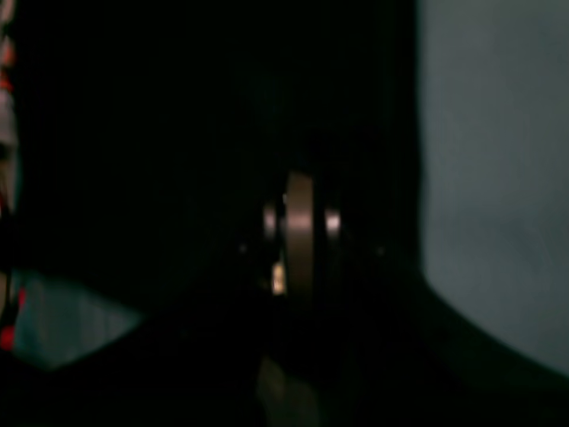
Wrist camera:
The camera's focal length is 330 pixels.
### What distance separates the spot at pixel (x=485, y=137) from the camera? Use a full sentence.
The spot at pixel (x=485, y=137) has a depth from the camera of 85 millimeters.

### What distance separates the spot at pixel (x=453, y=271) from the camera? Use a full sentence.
The spot at pixel (x=453, y=271) has a depth from the camera of 90 millimeters.

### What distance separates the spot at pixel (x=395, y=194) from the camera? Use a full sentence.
The spot at pixel (x=395, y=194) has a depth from the camera of 93 millimeters.

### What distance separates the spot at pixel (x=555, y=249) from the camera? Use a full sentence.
The spot at pixel (x=555, y=249) has a depth from the camera of 74 millimeters.

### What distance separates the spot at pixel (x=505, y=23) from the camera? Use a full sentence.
The spot at pixel (x=505, y=23) has a depth from the camera of 81 millimeters.

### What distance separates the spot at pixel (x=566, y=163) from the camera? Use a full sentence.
The spot at pixel (x=566, y=163) has a depth from the camera of 73 millimeters.

